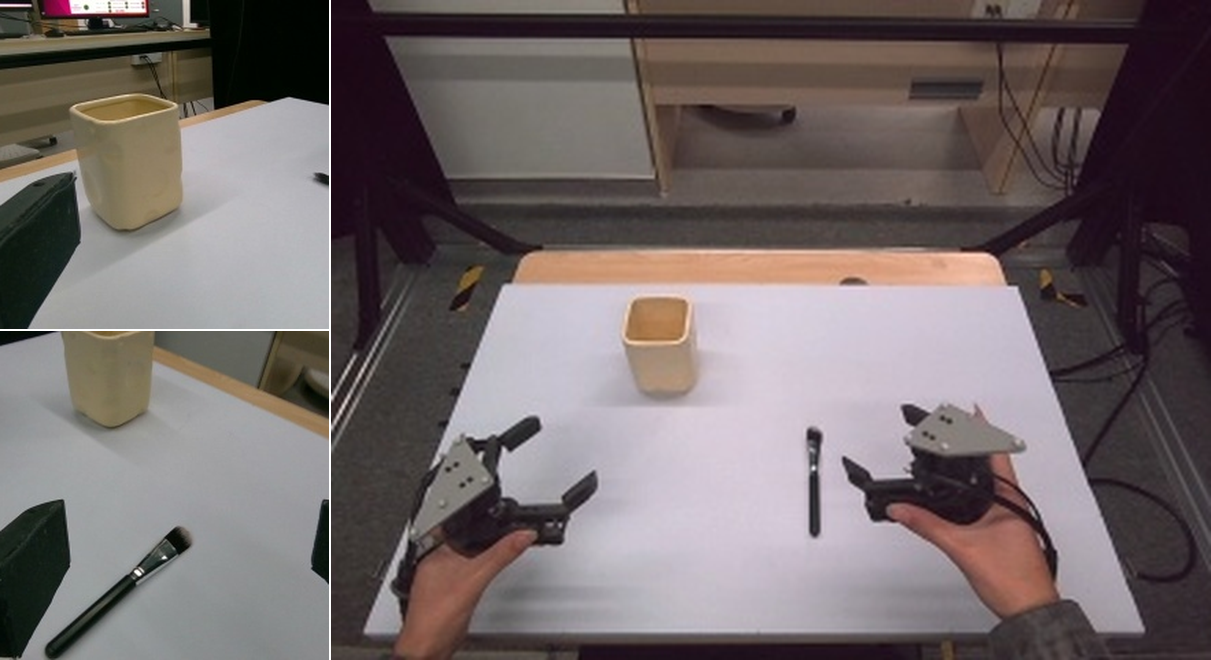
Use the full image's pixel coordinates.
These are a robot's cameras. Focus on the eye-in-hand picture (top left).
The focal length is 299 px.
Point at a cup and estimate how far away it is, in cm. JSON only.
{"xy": [129, 161], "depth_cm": 24.4}
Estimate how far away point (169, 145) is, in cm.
26.6
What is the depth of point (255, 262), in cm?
24.1
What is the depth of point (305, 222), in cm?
28.7
